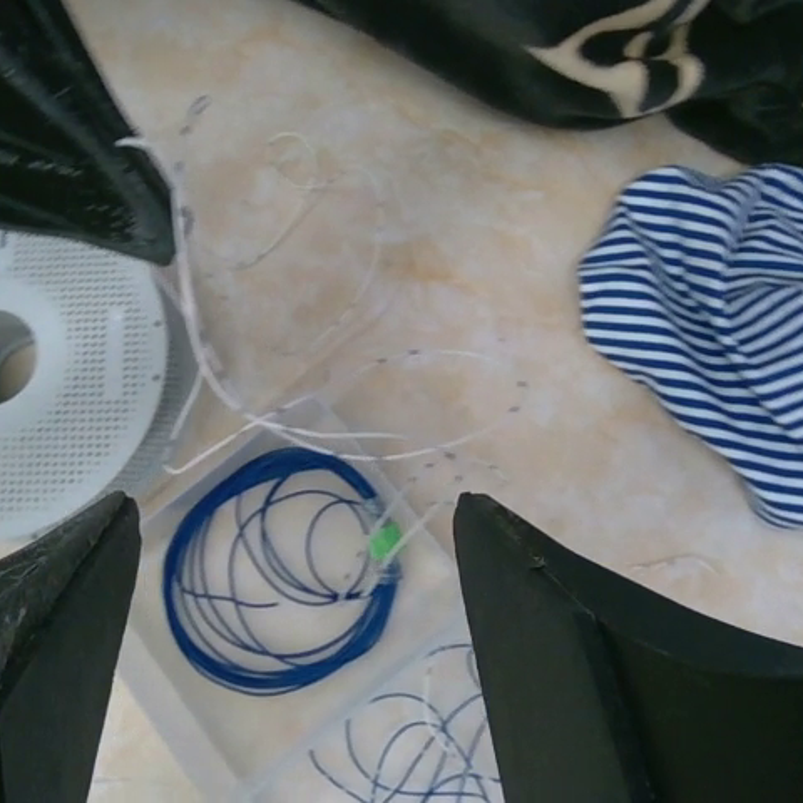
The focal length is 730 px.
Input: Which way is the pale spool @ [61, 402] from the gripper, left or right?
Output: That's left.
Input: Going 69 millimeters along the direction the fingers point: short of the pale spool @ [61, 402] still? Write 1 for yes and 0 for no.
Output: 1
